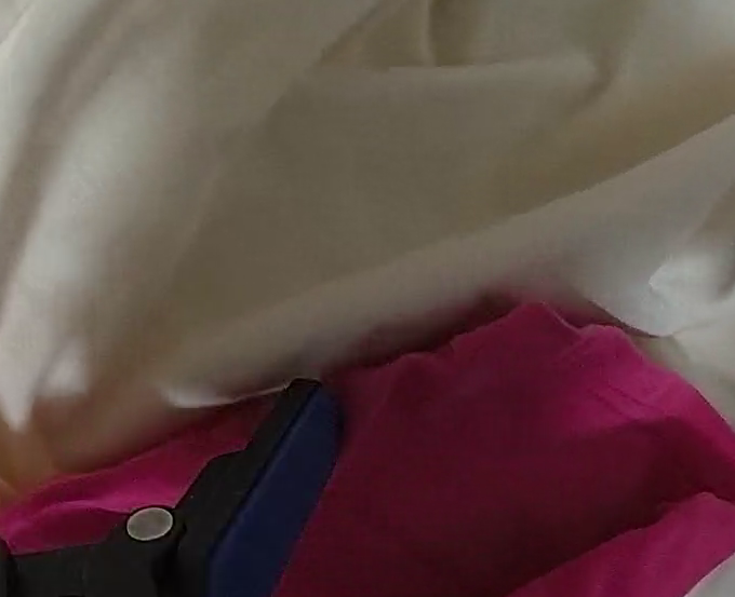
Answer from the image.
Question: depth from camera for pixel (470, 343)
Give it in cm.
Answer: Roughly 12.8 centimeters.

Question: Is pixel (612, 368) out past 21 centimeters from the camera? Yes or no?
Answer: No.

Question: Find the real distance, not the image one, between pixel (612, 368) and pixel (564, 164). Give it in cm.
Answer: Roughly 4.4 centimeters.

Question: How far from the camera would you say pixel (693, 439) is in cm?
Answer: Roughly 13.7 centimeters.

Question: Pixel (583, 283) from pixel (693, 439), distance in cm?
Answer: Roughly 4.9 centimeters.

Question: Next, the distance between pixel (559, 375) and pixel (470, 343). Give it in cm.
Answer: Roughly 2.0 centimeters.

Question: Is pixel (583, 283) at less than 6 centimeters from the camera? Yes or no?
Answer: No.

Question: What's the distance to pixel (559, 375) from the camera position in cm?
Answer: Roughly 13.1 centimeters.

